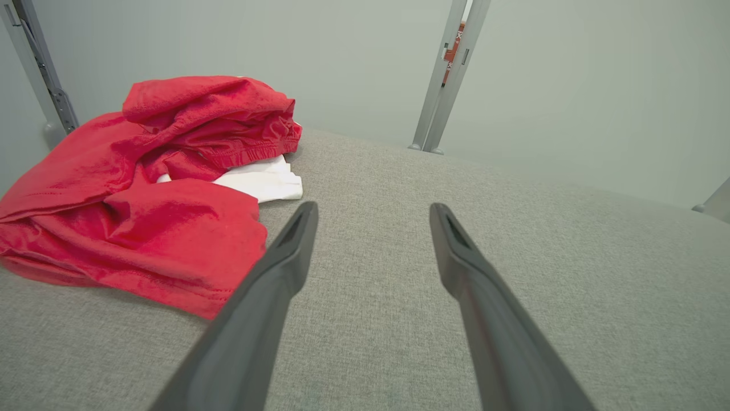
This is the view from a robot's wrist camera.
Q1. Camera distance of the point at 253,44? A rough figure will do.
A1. ~66 cm

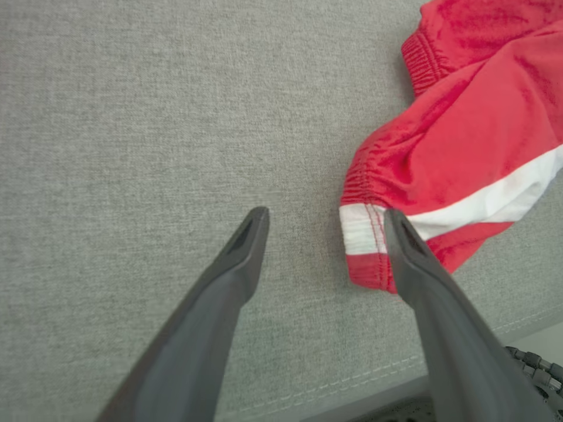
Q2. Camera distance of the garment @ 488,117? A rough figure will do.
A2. ~13 cm

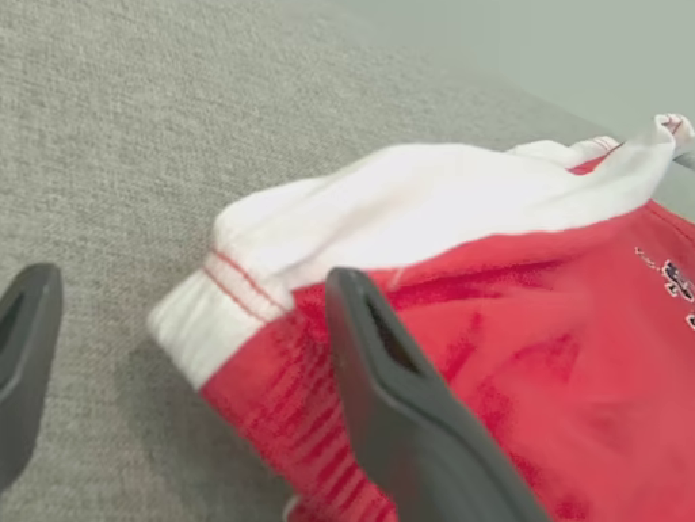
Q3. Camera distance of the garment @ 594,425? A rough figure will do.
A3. ~17 cm

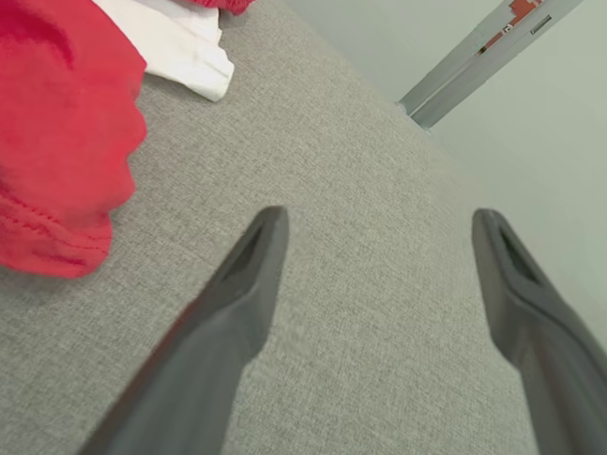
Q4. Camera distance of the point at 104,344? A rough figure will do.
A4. ~17 cm

